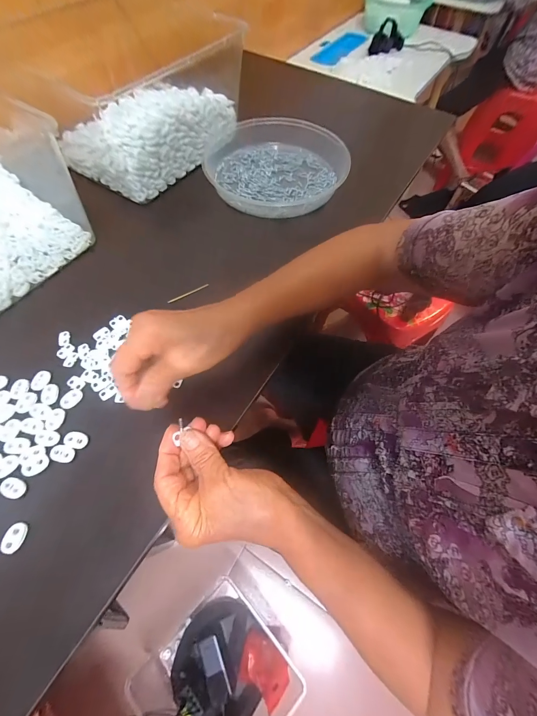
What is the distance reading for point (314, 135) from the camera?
1.676ft

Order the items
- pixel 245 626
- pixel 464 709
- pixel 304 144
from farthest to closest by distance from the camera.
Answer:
1. pixel 245 626
2. pixel 304 144
3. pixel 464 709

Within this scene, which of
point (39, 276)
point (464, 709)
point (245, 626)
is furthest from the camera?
point (245, 626)

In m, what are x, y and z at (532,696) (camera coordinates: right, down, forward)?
(0.150, 0.193, 0.164)

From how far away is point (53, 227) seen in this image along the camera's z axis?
418 mm

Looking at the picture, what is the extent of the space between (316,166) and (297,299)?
0.368 meters

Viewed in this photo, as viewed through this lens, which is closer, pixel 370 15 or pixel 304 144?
pixel 304 144

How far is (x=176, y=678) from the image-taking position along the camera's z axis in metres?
0.713

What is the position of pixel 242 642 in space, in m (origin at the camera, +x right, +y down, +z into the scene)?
(-0.073, 0.794, 0.805)

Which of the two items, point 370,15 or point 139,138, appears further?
point 370,15

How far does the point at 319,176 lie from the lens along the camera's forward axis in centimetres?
49.4

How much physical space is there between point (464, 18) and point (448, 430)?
1.991m

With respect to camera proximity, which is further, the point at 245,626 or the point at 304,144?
the point at 245,626

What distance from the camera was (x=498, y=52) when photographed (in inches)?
58.90

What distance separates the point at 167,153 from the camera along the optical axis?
0.441 metres

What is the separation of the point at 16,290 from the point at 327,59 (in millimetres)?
1227

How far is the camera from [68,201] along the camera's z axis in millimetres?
412

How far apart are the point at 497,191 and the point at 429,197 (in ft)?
2.206

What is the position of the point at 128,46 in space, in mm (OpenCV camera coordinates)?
(-276, -613, 567)

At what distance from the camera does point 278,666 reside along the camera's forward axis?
0.721 metres

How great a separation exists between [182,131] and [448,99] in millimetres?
1866

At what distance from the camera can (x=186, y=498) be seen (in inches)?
8.46

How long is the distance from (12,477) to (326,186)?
0.560 m
